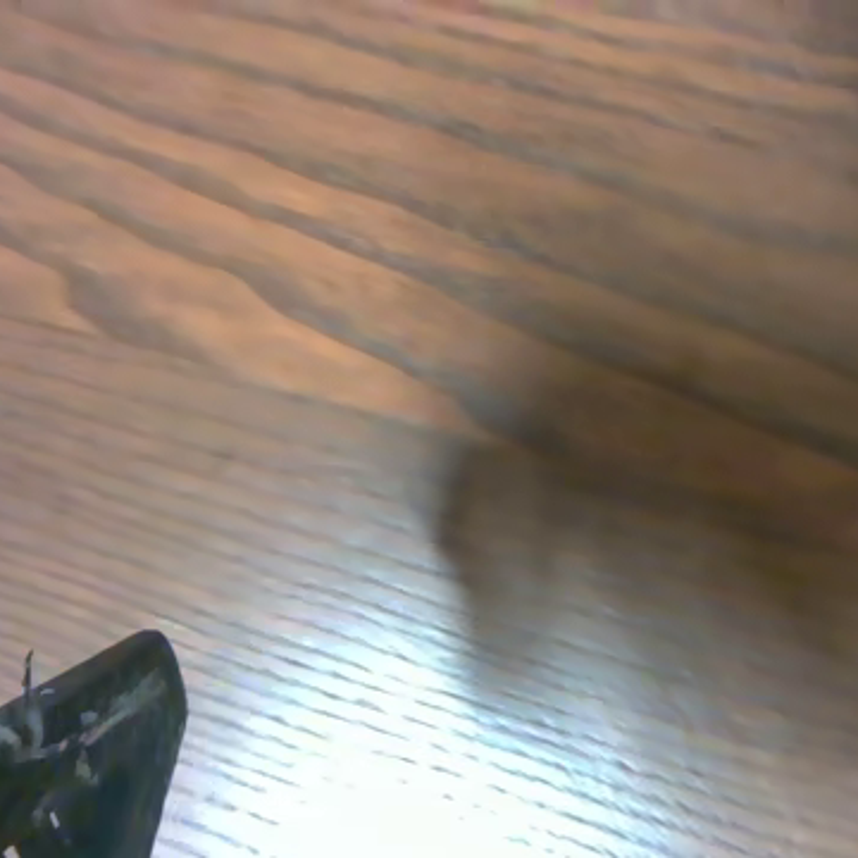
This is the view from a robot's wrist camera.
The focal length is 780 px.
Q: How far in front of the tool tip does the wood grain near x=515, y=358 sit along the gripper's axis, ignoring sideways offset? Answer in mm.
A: 71
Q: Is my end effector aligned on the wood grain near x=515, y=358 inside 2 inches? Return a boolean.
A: True
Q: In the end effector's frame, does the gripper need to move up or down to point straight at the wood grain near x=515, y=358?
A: up
